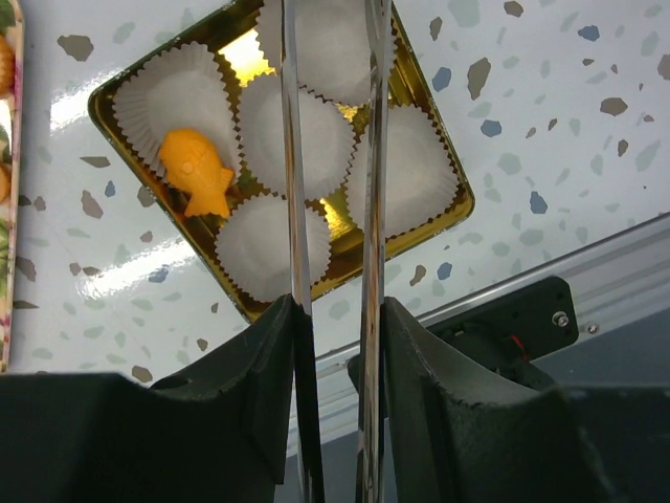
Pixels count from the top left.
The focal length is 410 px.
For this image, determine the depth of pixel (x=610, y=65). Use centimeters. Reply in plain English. The camera is separated from pixel (x=610, y=65) by 28.5cm.
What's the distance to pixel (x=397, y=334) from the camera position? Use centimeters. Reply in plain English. Along the camera's viewing axis, pixel (x=397, y=334) is 11.0cm out.
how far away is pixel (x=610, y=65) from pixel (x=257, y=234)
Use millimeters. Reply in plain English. Pixel (x=610, y=65) lies at a distance from pixel (x=257, y=234) of about 273mm.
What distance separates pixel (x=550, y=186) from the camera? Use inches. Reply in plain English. The z-distance from the camera to pixel (x=550, y=186) is 12.4in.
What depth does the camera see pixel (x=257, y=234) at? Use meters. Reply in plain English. The range from the camera to pixel (x=257, y=234) is 0.279m.
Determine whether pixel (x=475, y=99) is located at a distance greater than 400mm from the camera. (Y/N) N.
